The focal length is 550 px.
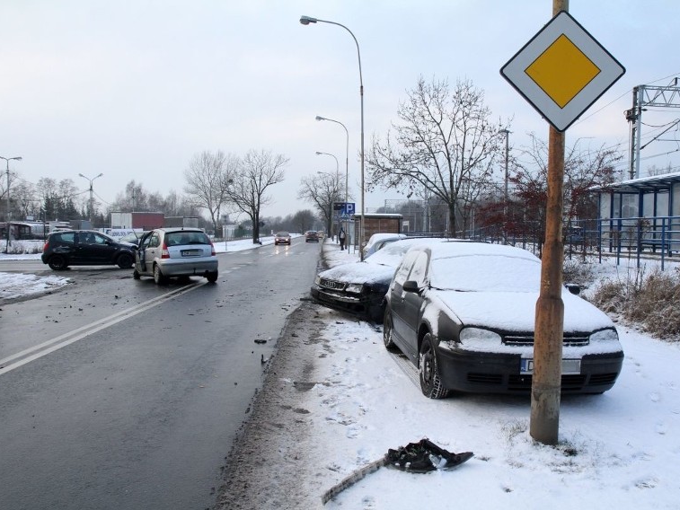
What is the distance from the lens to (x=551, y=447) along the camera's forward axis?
3847 millimetres

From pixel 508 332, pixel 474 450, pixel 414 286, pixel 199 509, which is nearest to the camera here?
pixel 199 509

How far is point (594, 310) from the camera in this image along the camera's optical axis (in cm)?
527

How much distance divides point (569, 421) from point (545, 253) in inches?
62.3

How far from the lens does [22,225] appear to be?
60635mm

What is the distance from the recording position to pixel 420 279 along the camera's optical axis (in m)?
6.40

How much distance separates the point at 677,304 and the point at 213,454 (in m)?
7.42

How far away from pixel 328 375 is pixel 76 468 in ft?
9.61

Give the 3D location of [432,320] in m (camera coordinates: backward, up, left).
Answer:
(-5.24, -0.63, -0.88)

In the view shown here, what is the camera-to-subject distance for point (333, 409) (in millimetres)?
5017

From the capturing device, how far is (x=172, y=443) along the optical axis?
14.2 feet

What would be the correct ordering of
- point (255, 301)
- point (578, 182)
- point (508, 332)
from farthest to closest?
point (578, 182) > point (255, 301) > point (508, 332)

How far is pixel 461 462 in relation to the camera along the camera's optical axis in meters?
3.69

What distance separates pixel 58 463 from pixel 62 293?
447 inches

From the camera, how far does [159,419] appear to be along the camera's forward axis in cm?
485

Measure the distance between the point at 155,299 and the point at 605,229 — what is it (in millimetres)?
14982

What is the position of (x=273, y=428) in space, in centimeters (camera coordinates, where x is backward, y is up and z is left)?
(-462, -146, 56)

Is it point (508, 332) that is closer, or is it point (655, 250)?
point (508, 332)

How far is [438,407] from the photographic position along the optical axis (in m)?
4.97

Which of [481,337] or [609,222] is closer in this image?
[481,337]

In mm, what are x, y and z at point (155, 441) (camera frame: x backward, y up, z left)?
(-4364, -1471, 1452)

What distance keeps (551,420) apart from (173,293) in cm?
1158

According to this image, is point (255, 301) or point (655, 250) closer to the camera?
point (255, 301)
